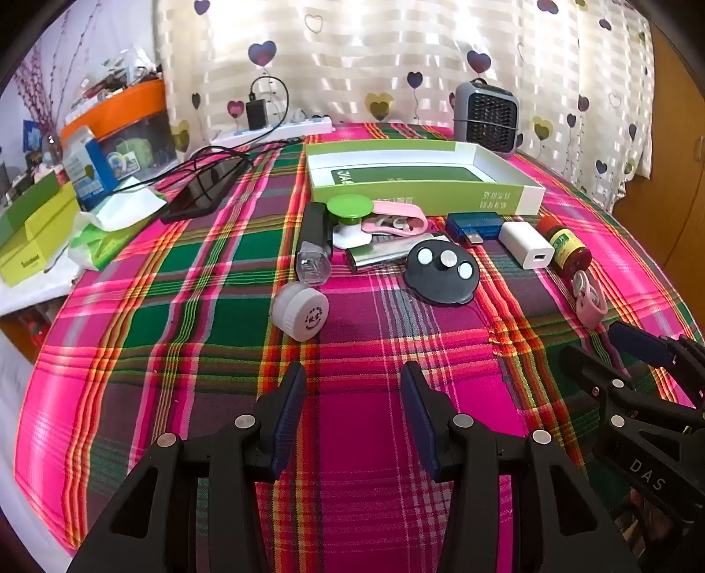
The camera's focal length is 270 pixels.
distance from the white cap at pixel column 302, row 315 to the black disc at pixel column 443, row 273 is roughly 8.4 cm
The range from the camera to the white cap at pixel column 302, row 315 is 12.7 cm.
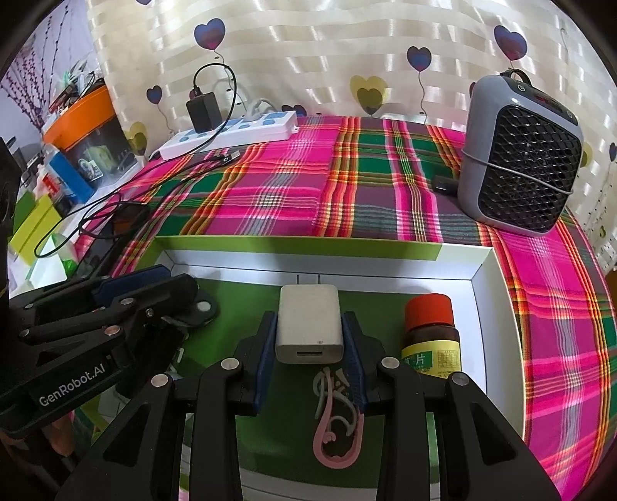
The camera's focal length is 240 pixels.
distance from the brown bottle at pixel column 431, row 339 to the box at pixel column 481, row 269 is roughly 7.0 cm
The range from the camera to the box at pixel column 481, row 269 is 12.2 cm.
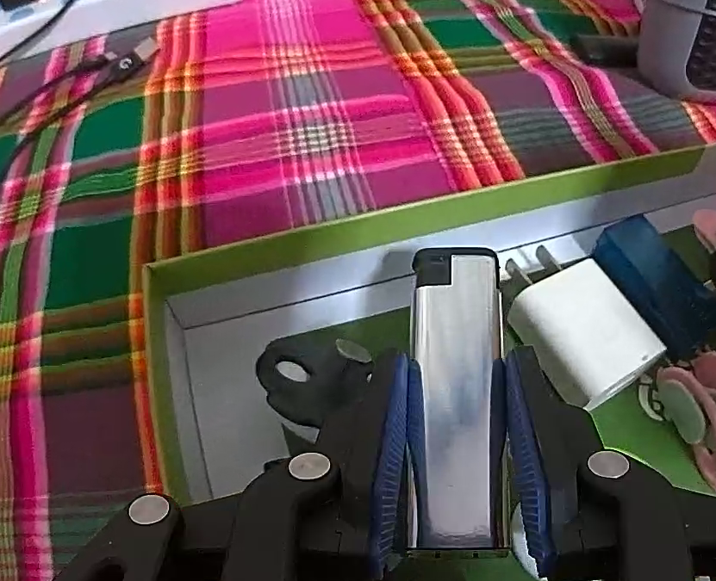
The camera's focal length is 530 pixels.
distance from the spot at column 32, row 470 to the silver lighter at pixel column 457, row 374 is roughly 13.6 cm
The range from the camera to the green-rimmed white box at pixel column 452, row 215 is 15.6 cm.
